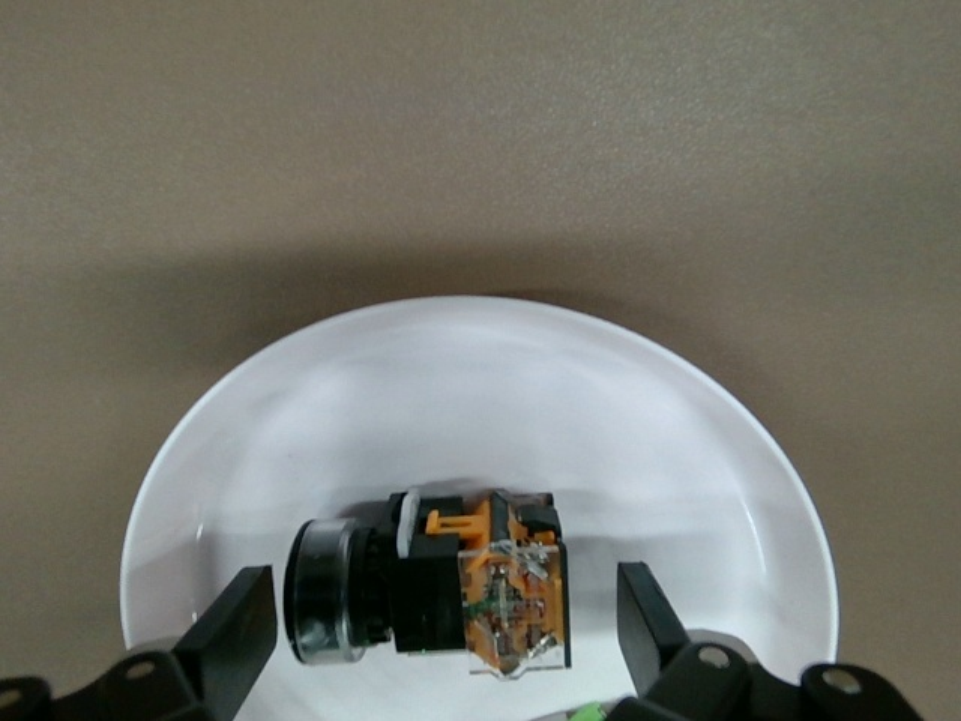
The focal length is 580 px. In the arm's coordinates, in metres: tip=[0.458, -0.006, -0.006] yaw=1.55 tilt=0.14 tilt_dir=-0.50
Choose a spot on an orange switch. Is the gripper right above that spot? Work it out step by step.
Orange switch: at (436, 577)
Where the gripper would land: (445, 574)
Gap right in the picture ≈ 0.001 m
Gap up in the picture ≈ 0.018 m
Picture right, in the arm's axes = (cos(yaw), sin(yaw)) = (cos(1.55), sin(1.55)) = (0.021, 1.000)
Picture up, in the arm's axes = (-sin(yaw), cos(yaw)) = (-1.000, 0.021)
Move = gap right · picture right + gap up · picture up = 0.001 · (0.021, 1.000) + 0.018 · (-1.000, 0.021) = (-0.018, 0.001) m
Target = tip + move = (0.458, -0.006) + (-0.018, 0.001) = (0.440, -0.005) m
Distance to move = √((-0.018)² + 0.001²) = 0.018 m
Lined up (within 0.02 m)? 0.018 < 0.02, so yes
